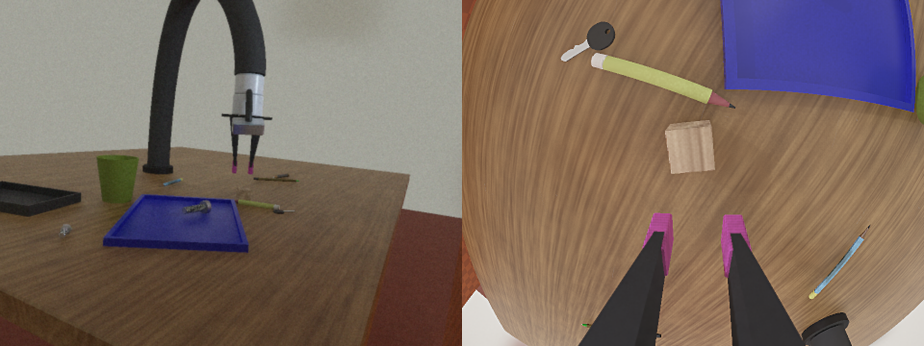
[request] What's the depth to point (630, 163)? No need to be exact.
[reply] 156 millimeters
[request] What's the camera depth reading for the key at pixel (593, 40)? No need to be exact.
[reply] 118 millimeters
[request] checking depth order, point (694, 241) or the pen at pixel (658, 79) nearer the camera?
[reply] the pen at pixel (658, 79)
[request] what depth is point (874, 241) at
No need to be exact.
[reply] 184 millimeters
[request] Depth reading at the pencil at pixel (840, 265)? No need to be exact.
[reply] 190 millimeters
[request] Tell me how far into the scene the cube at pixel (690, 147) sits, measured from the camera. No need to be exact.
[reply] 122 millimeters
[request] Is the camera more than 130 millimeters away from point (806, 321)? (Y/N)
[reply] Y
